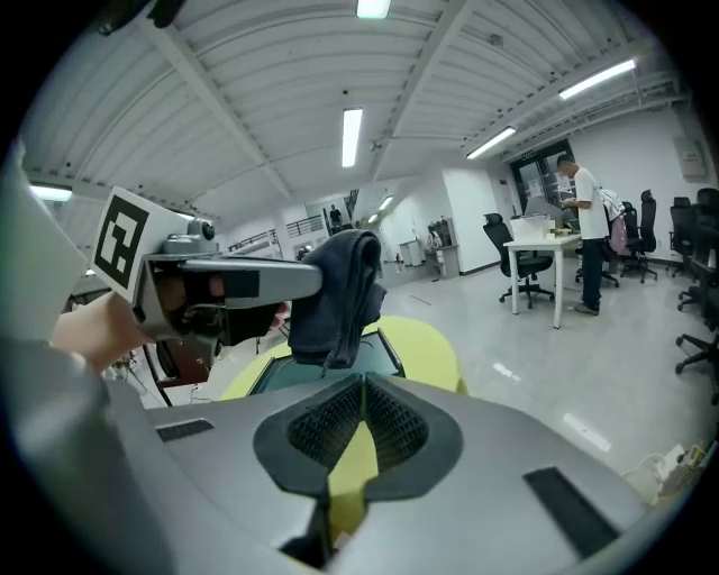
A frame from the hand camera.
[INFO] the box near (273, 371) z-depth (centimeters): 29
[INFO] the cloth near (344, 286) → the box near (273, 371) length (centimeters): 27
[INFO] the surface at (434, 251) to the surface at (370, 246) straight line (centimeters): 405
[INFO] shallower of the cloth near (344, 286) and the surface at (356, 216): cloth near (344, 286)
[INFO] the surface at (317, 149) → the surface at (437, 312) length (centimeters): 308
